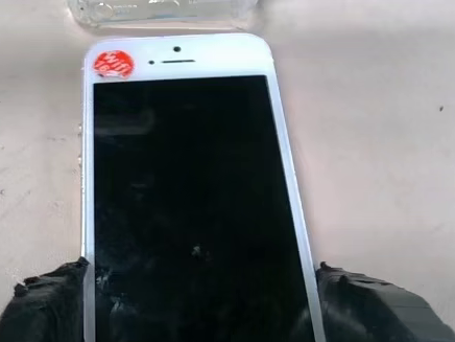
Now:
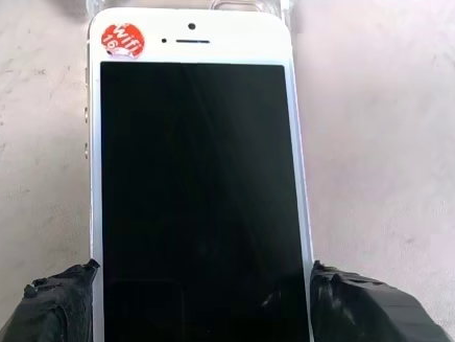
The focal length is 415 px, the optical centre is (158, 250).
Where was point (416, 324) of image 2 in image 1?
on the gripper
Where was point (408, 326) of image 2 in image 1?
on the gripper
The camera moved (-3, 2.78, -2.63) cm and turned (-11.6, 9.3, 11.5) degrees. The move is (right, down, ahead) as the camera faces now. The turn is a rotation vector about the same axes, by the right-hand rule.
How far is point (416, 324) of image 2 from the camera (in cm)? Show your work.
Same point in image 1: it moves with the camera, so can't triangulate
Depth by eye ≈ 6.6 cm
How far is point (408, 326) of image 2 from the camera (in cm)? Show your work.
Same point in image 1: it moves with the camera, so can't triangulate
Depth by eye ≈ 6.6 cm
